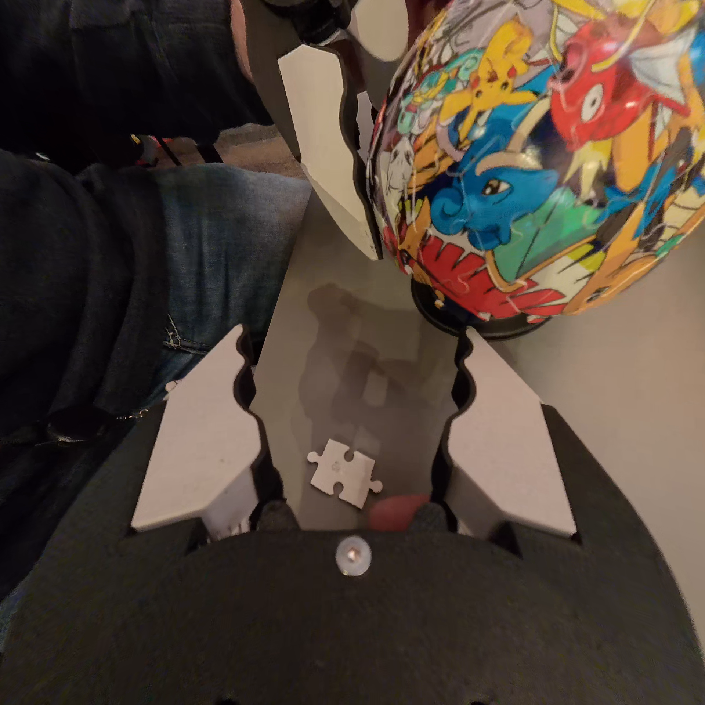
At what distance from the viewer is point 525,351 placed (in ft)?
0.541

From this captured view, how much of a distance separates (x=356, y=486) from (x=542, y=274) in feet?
0.403

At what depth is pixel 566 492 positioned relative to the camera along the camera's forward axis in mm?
64

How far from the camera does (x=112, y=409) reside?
8.36 inches

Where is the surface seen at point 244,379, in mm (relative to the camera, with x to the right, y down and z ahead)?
(-36, 9, 99)

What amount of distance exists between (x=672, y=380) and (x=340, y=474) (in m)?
0.167

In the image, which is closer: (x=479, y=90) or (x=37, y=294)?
(x=479, y=90)

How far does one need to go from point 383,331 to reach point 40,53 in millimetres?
320

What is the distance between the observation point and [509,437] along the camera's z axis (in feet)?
0.250

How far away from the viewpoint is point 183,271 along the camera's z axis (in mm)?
287

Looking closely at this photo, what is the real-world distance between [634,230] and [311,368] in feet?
0.518

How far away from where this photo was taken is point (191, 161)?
1.943 meters

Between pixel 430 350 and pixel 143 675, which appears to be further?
pixel 430 350

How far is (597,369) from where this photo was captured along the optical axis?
0.497 feet

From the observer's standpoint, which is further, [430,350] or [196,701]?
[430,350]

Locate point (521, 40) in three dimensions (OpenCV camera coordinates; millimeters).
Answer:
(41, -76, 72)

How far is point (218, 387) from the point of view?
91 millimetres
